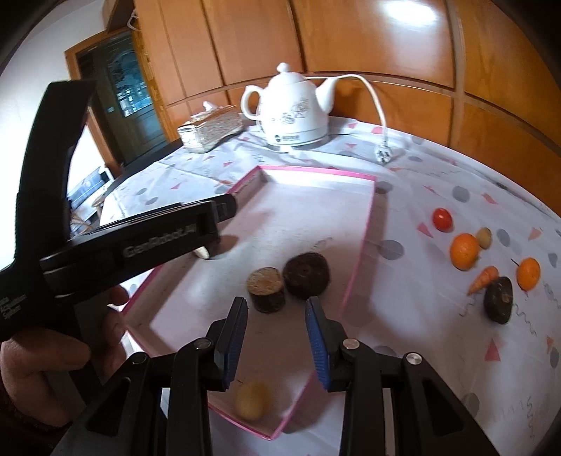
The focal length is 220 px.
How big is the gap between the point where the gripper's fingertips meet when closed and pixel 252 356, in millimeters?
65

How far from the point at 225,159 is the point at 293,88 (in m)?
0.228

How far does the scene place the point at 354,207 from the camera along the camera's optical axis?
0.259 m

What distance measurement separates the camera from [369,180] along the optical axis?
10.12 inches

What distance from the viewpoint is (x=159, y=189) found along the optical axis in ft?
1.464

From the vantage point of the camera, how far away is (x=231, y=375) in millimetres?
69

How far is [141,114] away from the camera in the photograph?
9.782ft

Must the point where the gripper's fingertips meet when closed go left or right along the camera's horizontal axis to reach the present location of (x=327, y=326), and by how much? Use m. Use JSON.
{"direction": "right", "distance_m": 0.022}

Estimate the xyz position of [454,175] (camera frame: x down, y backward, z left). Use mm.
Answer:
(-125, -276, -326)

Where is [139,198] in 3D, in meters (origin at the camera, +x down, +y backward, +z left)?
(-0.112, -0.440, 0.331)

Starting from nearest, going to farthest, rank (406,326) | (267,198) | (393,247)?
(406,326) → (393,247) → (267,198)

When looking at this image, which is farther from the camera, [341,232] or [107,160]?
[107,160]

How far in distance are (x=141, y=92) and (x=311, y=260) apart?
4.887 meters

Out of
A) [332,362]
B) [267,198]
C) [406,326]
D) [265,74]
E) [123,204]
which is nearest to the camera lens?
[332,362]

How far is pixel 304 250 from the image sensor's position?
0.226m

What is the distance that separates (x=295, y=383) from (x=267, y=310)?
0.221ft

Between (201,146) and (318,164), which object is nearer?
(318,164)

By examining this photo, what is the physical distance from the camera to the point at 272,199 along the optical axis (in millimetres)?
306

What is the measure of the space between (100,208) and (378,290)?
6.801 feet

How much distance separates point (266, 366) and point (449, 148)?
1.601 ft

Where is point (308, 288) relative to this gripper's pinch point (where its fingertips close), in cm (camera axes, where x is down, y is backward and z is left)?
(-0.1, -4.4, -2.6)

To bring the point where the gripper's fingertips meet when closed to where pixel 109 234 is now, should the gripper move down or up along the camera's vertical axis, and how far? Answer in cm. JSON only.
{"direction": "up", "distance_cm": 4.0}

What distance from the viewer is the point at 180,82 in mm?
797

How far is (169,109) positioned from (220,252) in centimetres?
135.3

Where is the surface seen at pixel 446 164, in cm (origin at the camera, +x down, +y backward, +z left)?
(-15.9, -30.4, -33.9)

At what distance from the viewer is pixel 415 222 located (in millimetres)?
225

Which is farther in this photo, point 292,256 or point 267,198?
point 267,198
